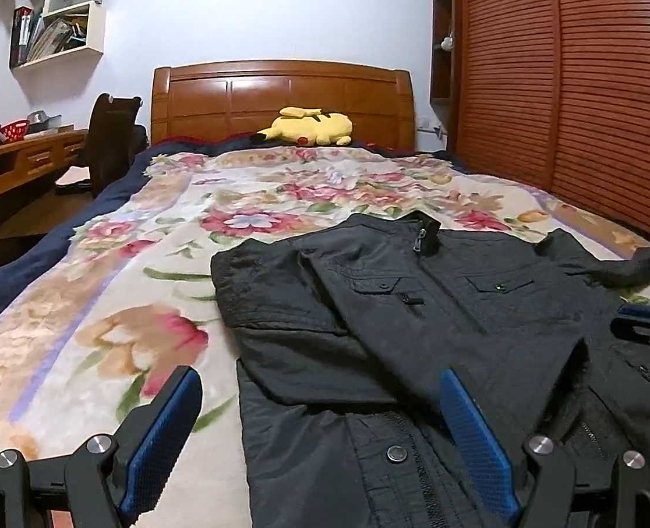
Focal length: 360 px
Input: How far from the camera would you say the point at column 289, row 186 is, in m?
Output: 1.02
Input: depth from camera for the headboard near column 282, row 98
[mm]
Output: 1697
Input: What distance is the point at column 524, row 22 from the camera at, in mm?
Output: 1004
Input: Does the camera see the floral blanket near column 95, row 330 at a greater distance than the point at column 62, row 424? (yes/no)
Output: Yes.
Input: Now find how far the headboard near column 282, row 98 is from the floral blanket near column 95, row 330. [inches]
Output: 65
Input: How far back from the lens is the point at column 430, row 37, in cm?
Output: 180
